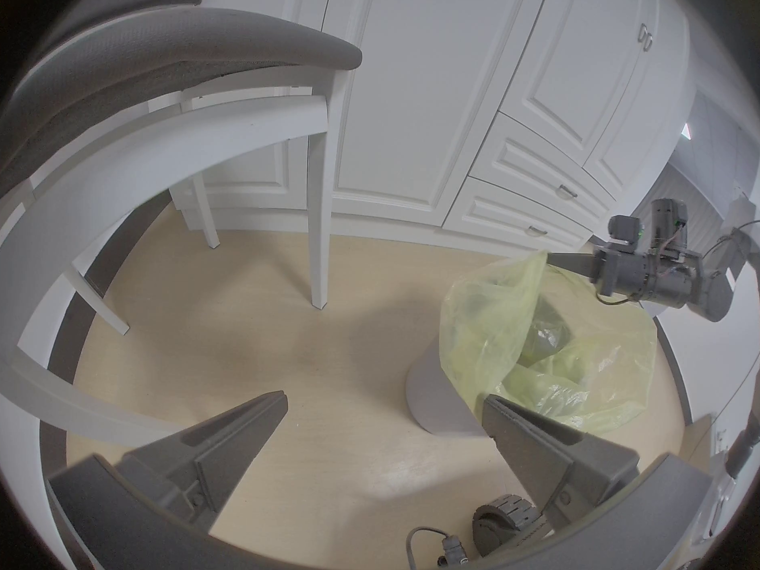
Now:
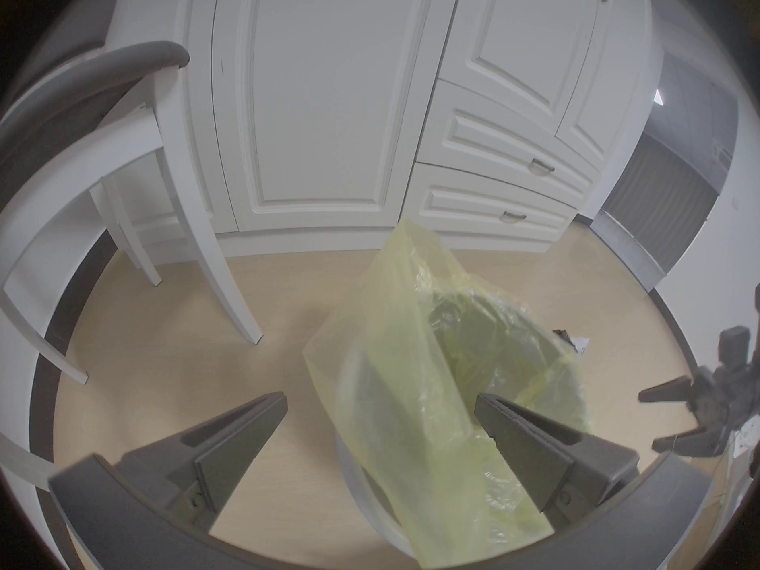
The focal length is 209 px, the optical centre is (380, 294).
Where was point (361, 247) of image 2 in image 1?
[407, 240]
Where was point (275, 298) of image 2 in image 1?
[335, 272]
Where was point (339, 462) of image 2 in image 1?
[392, 411]
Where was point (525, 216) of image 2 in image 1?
[546, 232]
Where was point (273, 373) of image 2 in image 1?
[338, 335]
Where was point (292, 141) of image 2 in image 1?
[375, 142]
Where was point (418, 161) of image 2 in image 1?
[470, 175]
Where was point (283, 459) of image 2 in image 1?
[345, 406]
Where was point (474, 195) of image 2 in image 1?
[508, 209]
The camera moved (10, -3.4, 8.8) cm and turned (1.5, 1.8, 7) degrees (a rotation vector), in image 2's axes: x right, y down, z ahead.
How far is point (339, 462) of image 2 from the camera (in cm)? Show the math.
Match in image 1: (392, 411)
Lens distortion: too large to triangulate
Depth ≈ 26.0 cm
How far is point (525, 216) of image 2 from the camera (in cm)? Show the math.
Match in image 1: (546, 232)
Lens distortion: too large to triangulate
Depth ≈ 59.4 cm
